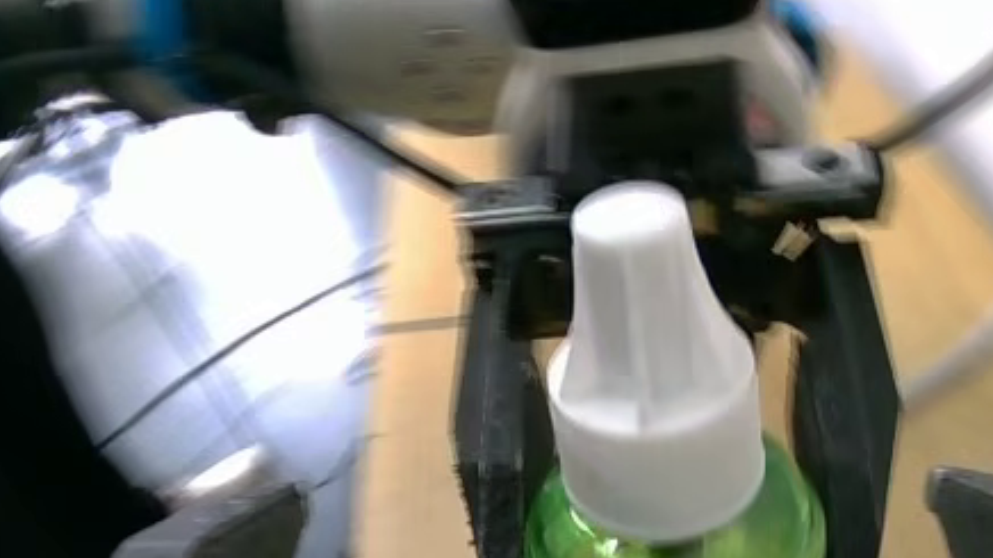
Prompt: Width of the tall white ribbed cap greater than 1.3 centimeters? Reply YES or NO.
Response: YES

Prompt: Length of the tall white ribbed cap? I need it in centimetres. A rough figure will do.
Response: It's 4 centimeters long.

